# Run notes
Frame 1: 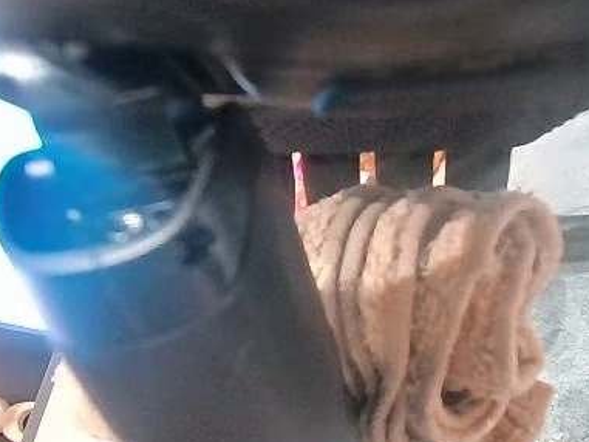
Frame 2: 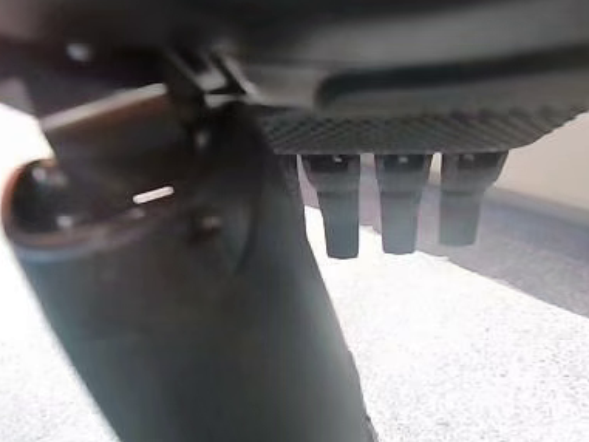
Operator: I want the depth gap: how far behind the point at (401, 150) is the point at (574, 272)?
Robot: 57.4 centimetres.
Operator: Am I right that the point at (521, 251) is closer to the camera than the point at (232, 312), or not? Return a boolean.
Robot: False
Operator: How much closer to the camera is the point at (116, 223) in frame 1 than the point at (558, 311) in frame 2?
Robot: 53.7 centimetres.
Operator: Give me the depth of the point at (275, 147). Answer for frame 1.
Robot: 7.5 centimetres.
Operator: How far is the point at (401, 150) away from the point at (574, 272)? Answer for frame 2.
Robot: 70.7 centimetres.
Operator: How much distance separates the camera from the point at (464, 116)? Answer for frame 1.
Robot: 6.4 centimetres.
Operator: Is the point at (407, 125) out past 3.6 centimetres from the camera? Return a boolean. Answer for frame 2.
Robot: True
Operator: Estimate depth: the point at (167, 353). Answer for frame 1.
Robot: 6.2 centimetres.
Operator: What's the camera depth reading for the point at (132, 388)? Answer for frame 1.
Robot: 6.4 centimetres.
